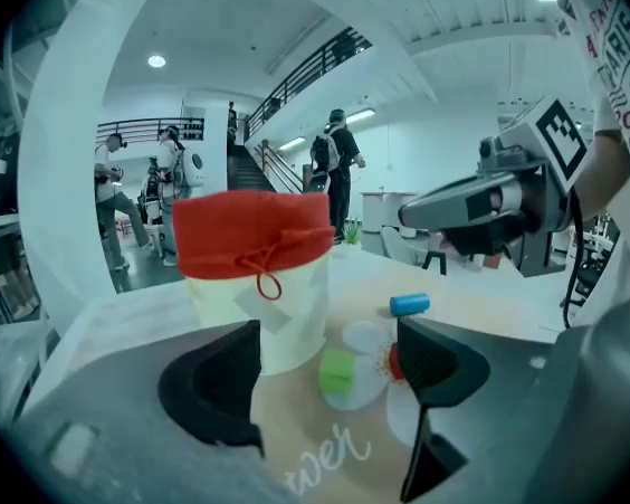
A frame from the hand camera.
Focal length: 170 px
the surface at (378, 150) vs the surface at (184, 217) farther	surface at (378, 150)
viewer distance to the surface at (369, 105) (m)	2.6
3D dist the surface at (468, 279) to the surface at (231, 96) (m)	8.3
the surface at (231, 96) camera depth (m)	4.4
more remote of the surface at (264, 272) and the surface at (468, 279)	surface at (468, 279)
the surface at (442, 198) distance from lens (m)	0.1
